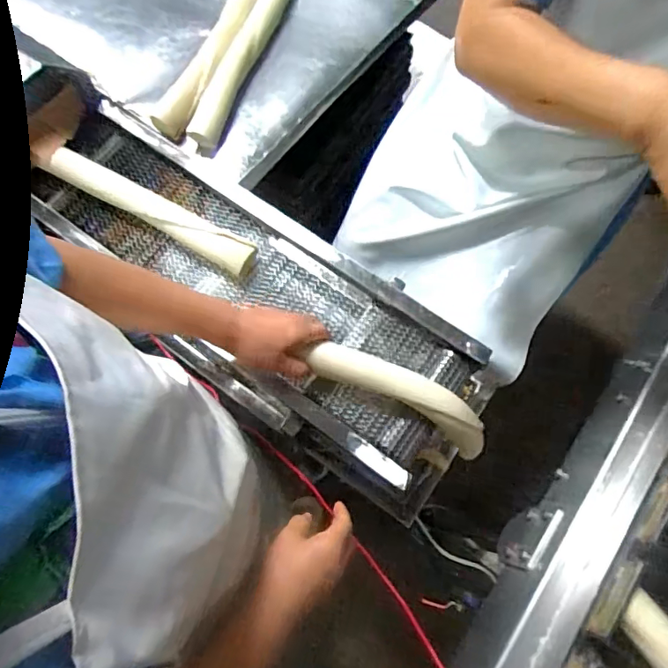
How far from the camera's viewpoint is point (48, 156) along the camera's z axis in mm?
730

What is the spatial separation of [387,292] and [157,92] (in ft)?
1.694

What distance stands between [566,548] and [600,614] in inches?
3.51

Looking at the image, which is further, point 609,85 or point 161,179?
point 161,179

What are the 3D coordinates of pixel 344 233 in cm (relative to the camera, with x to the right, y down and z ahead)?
(1.8, -17.4, 88.3)

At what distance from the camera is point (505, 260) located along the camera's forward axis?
827mm

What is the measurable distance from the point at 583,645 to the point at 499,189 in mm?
635

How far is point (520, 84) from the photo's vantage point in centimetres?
51.0

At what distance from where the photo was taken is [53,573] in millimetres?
230

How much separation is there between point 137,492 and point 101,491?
0.037 m

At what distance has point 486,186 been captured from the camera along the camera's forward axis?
0.831 m

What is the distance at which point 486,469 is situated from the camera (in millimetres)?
1381

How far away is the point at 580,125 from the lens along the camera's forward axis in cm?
50.6

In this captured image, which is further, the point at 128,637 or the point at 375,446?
the point at 375,446

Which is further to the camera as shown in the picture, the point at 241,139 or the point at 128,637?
the point at 241,139

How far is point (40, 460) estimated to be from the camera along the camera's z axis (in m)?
0.236

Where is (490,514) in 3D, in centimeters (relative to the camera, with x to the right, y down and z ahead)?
(40.1, 46.2, 129.9)

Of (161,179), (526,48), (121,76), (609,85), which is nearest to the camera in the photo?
(609,85)

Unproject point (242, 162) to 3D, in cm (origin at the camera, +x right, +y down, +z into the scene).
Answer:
(-14.4, -27.1, 80.0)

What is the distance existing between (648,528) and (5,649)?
60.9 cm

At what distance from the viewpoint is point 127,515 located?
27.7cm

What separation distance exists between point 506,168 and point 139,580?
0.764 meters

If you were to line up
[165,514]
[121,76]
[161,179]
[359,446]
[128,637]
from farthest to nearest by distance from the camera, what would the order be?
1. [121,76]
2. [161,179]
3. [359,446]
4. [165,514]
5. [128,637]
